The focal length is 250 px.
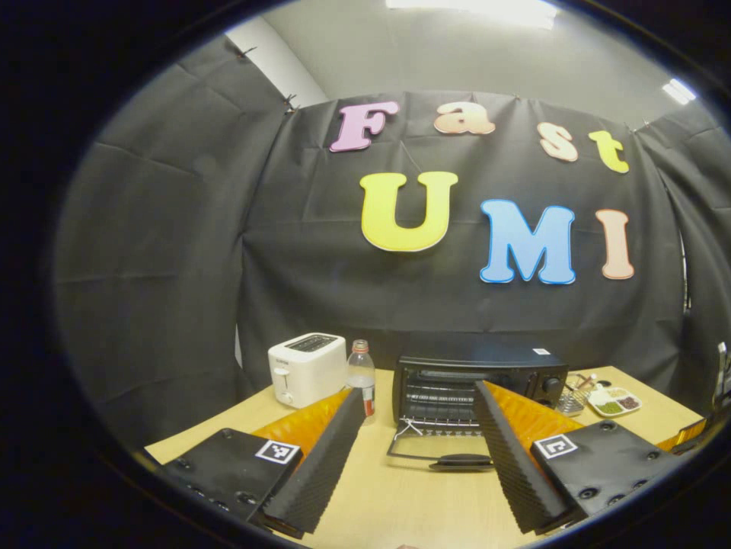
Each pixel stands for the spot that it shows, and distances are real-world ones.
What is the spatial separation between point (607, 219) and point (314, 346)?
118.9cm

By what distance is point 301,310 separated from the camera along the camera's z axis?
90.9 cm

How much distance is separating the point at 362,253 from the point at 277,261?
358mm

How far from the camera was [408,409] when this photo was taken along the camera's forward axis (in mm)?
483

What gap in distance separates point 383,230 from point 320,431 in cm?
79.4

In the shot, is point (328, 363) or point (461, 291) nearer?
point (328, 363)

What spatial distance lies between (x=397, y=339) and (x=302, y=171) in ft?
2.886

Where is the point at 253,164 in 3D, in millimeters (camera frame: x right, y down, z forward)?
(-529, -552, 917)

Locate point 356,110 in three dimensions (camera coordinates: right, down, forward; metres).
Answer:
(-0.096, -0.942, 0.977)

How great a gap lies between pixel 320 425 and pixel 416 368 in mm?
386

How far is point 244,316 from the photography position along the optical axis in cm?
94.9

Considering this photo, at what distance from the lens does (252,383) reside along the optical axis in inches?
37.49

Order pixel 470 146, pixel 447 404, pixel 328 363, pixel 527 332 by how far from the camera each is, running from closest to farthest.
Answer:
pixel 447 404, pixel 328 363, pixel 527 332, pixel 470 146

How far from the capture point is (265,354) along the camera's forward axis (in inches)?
36.82

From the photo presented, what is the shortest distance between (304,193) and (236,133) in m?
0.496

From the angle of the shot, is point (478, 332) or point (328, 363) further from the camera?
point (478, 332)

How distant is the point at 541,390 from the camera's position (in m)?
0.345

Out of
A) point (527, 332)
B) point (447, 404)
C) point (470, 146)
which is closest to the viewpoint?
point (447, 404)

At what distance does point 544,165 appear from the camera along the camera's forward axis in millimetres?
687

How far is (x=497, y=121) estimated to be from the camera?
29.57 inches

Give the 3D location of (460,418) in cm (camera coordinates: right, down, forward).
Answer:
(19.7, 37.2, 43.1)

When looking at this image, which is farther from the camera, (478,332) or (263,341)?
(263,341)

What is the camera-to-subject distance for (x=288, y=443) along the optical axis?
0.246 feet
